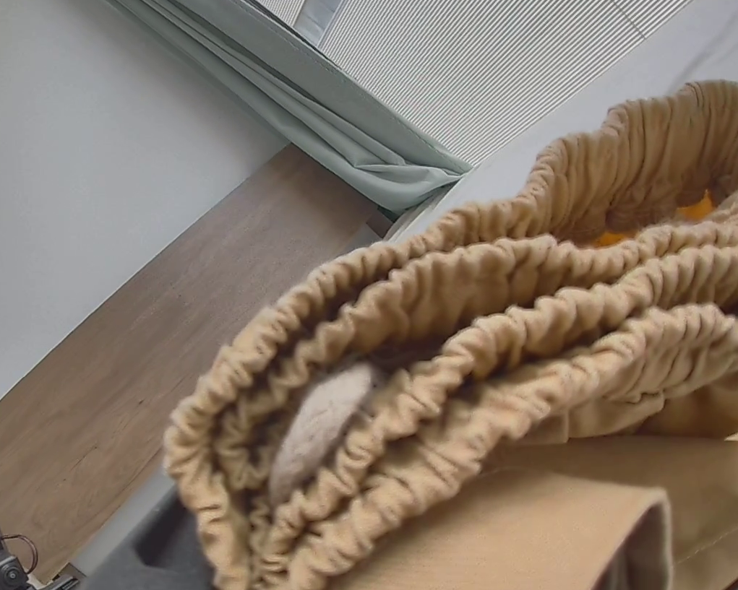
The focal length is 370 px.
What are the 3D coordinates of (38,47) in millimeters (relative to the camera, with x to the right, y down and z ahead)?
(-1212, -907, 850)

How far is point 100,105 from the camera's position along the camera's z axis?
943 millimetres

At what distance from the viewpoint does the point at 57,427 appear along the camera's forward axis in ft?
2.23

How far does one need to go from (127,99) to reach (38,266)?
665mm

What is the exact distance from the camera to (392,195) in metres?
1.16

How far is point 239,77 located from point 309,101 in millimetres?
274

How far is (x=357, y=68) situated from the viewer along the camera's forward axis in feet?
3.36

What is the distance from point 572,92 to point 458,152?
37.5 cm

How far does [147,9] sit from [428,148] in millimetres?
1180

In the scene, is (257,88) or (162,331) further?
(257,88)

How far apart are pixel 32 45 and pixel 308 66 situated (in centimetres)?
111.3

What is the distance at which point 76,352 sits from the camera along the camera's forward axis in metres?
0.75

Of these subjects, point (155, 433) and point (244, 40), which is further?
point (244, 40)

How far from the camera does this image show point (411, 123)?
1.07 m

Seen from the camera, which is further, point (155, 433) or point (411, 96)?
point (411, 96)

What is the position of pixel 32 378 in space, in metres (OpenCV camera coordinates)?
(-0.789, 0.240, 0.678)

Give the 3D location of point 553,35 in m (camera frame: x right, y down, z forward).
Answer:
(0.477, -0.593, 0.748)

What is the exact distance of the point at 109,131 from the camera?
942 mm

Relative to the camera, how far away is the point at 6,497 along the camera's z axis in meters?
0.57

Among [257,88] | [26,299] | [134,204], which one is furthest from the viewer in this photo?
[257,88]

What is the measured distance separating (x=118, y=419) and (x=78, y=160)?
2.572ft

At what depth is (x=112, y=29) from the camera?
1.02 m

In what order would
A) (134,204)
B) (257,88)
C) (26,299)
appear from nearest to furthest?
(26,299) < (134,204) < (257,88)
